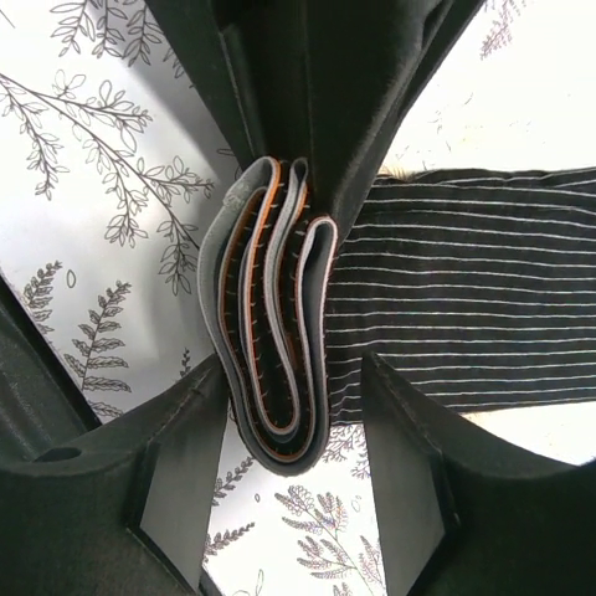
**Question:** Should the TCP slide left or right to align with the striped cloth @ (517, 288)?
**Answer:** Right.

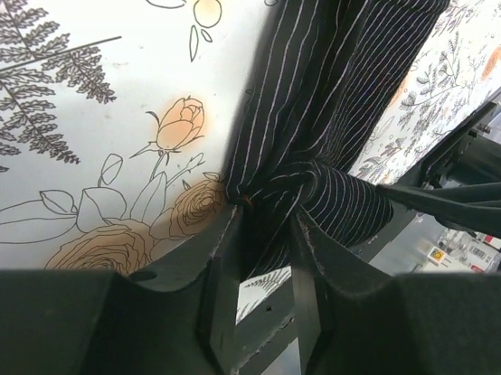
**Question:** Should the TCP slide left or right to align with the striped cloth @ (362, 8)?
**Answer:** Right.

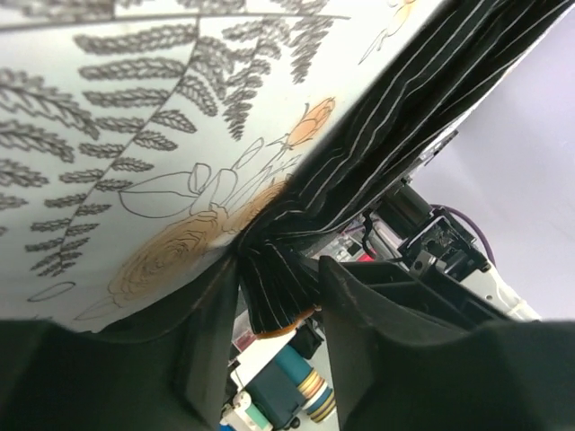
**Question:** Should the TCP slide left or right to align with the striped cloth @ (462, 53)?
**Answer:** Right.

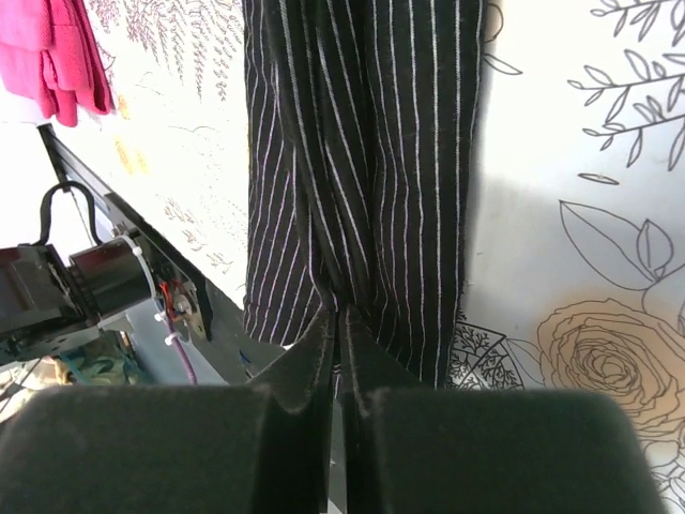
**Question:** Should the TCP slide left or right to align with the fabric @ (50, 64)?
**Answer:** Left.

